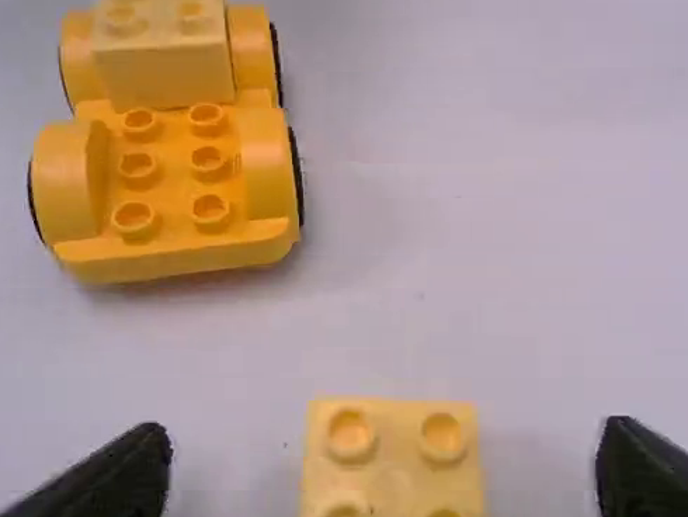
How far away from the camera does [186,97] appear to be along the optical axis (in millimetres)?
148

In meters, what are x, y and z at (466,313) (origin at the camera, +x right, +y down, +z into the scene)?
(0.032, 0.014, 0.140)

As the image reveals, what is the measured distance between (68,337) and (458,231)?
0.339ft

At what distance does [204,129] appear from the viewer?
14.3 cm

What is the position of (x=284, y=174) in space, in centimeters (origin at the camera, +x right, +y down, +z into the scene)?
(-1.4, -2.0, 13.0)

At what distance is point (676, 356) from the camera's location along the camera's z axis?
13.4 cm

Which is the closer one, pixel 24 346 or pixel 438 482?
pixel 438 482

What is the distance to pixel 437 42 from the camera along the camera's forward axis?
212 mm

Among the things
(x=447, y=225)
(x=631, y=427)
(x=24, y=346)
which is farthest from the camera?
(x=447, y=225)

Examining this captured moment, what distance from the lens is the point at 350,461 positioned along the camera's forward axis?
0.323 feet

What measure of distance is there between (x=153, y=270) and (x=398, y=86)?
0.11 m

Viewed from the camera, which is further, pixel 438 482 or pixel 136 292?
pixel 136 292

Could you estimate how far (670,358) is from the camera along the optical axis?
13.4cm

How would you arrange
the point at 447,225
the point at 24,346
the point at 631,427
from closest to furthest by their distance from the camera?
the point at 631,427 → the point at 24,346 → the point at 447,225

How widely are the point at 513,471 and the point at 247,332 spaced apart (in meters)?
0.07

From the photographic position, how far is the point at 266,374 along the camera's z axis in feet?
0.42

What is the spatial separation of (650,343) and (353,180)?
94mm

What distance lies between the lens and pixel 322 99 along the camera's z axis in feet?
0.62

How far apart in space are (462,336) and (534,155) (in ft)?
0.24

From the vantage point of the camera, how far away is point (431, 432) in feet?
0.34

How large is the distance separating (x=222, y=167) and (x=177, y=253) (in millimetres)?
24

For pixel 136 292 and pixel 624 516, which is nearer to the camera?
pixel 624 516

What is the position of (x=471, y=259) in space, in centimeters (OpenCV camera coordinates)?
(3.5, 0.0, 15.1)
